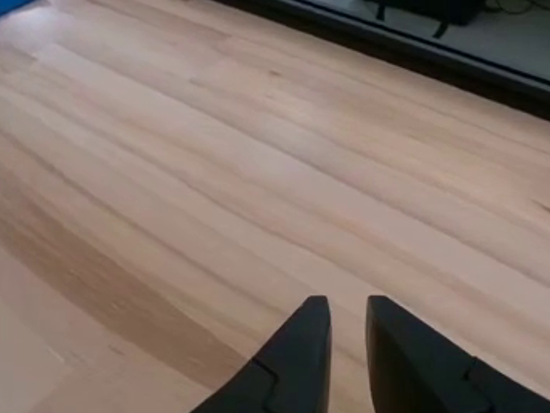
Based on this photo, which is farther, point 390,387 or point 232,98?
point 232,98

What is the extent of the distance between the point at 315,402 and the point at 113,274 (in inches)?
7.88

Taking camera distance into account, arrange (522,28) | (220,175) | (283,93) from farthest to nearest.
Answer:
(522,28) → (283,93) → (220,175)

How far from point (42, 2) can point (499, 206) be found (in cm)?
41.8

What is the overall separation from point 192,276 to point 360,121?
0.516 ft

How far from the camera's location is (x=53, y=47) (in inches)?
15.77

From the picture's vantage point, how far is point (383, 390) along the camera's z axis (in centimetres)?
9.1

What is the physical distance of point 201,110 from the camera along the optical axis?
339 mm

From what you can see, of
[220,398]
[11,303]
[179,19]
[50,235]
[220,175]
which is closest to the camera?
[220,398]

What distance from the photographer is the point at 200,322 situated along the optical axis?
224 millimetres

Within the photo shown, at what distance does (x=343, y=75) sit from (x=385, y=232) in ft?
0.512

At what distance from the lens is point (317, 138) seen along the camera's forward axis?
12.45 inches

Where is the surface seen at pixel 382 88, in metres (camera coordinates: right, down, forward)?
(0.077, -0.083, 0.356)

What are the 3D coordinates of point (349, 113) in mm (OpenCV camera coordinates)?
(50, -62, 335)

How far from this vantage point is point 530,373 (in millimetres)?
201

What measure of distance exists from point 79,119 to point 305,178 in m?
0.154

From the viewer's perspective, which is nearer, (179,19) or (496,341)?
(496,341)

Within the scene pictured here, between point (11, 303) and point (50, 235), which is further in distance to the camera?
point (50, 235)

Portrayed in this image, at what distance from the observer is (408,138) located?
0.316m

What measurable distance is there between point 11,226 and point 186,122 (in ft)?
0.392

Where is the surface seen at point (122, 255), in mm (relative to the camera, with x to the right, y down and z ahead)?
(-75, 25, 253)

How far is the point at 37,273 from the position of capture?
0.246 metres

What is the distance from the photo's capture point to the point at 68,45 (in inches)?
15.85
